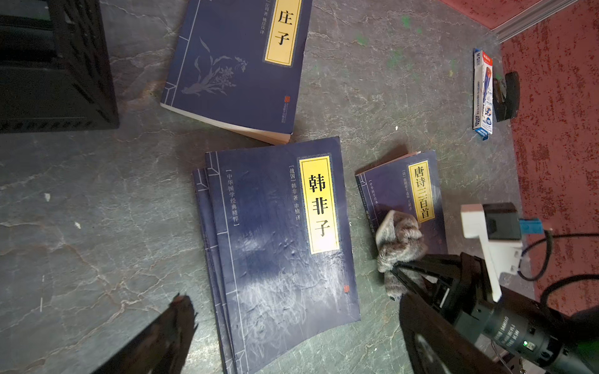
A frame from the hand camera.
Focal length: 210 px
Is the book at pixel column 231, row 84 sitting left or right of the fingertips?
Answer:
Left, no doubt.
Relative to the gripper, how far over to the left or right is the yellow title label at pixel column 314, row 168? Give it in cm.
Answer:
Best guess: 1.7 centimetres to the right.
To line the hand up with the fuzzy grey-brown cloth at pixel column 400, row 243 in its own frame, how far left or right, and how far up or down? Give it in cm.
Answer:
The gripper should go 13.8 centimetres to the right and 10.3 centimetres down.
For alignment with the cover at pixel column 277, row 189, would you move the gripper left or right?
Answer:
Going by the photo, left.
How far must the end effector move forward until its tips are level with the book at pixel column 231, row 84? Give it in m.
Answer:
Looks like 0.184 metres.
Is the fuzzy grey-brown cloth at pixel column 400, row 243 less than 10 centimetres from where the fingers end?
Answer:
No
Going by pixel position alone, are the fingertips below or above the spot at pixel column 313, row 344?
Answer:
In the photo, the fingertips are above the spot at pixel column 313, row 344.
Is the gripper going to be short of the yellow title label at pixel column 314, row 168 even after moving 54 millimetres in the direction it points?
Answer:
Yes
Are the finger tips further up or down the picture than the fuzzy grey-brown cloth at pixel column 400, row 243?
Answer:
The finger tips are further down in the picture.
